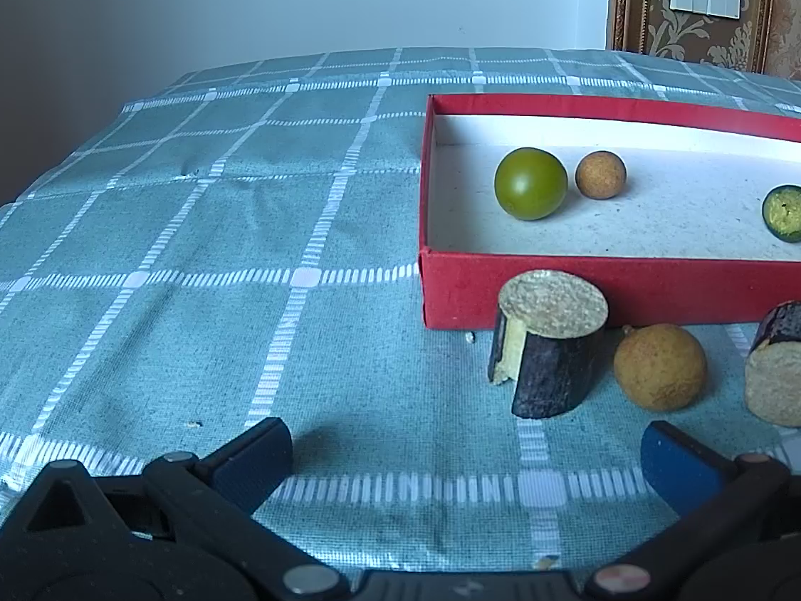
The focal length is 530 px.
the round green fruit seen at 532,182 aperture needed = 3.4 cm.
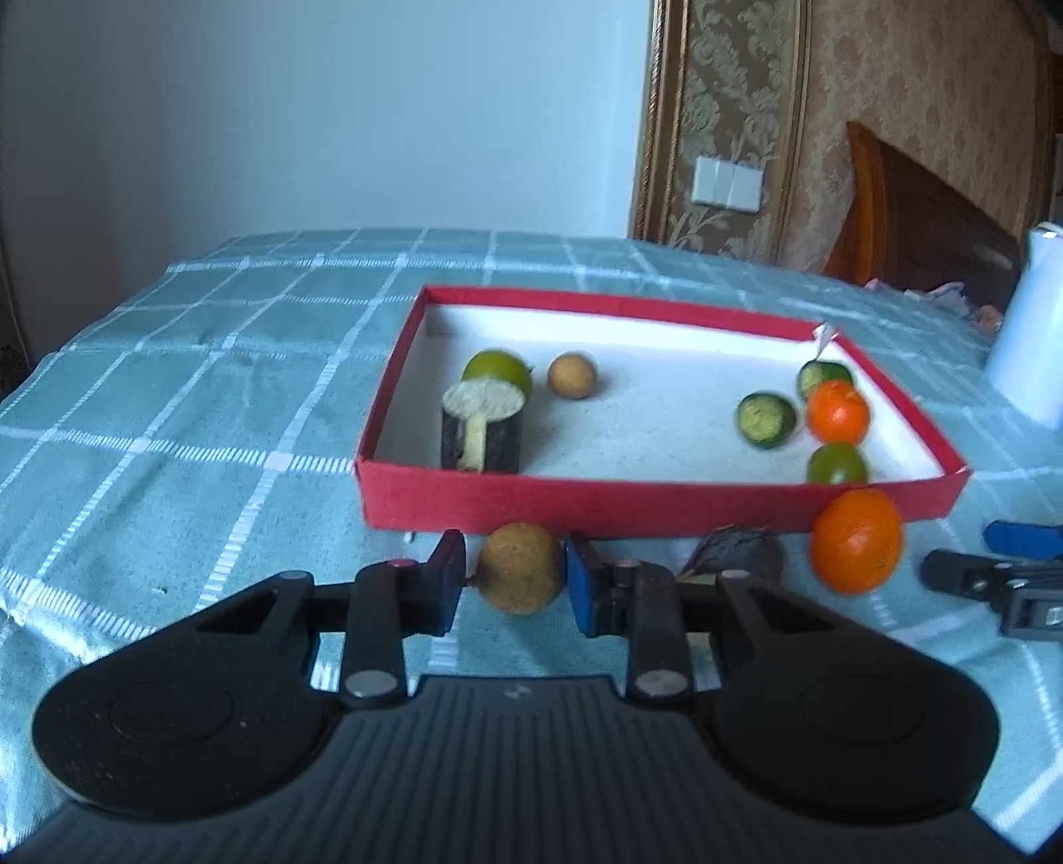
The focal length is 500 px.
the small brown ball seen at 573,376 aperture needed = 2.6 cm.
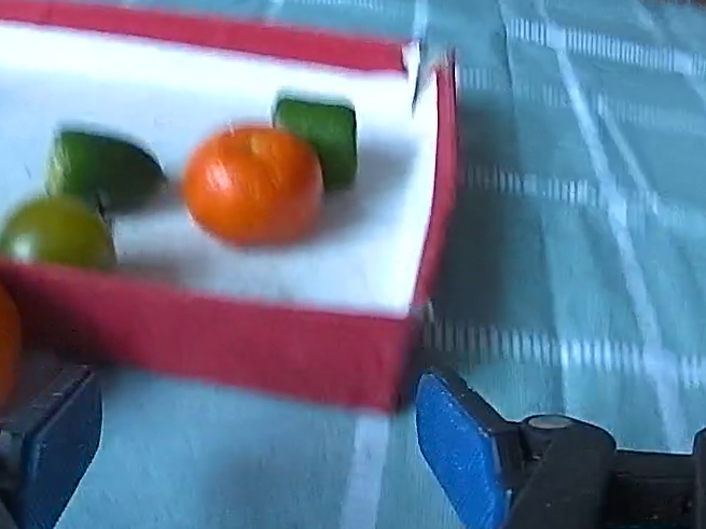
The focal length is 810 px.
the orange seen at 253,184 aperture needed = 4.5 cm.
